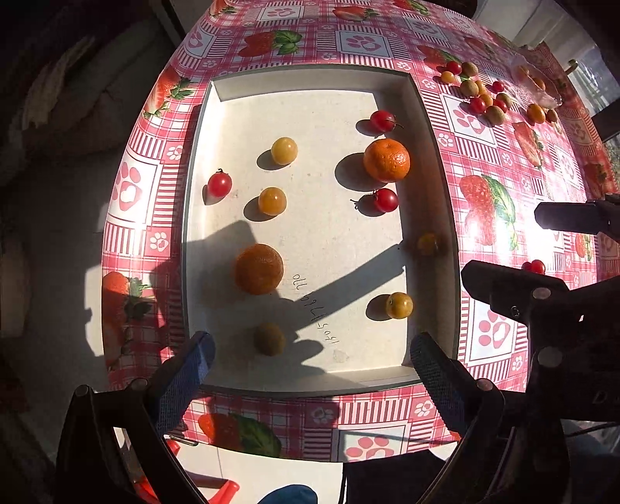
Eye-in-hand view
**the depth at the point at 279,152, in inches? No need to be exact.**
It's 7 in away.

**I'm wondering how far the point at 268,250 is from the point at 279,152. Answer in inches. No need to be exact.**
I get 3 in.

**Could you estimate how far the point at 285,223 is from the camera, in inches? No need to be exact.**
Looks like 8 in.

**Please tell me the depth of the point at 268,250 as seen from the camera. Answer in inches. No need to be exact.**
Its depth is about 7 in.

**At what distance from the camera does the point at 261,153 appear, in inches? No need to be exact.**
I'd say 8 in.

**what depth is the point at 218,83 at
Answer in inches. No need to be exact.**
Somewhere near 7 in.

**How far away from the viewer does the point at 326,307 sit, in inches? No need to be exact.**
Maybe 7 in.

